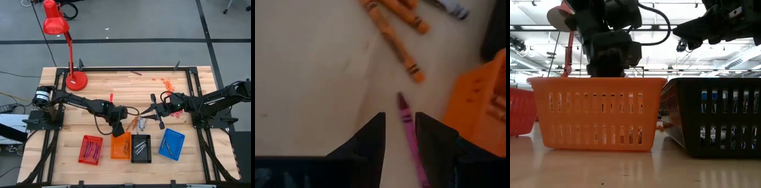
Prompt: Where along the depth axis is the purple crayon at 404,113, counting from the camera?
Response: Approx. 5.9 inches

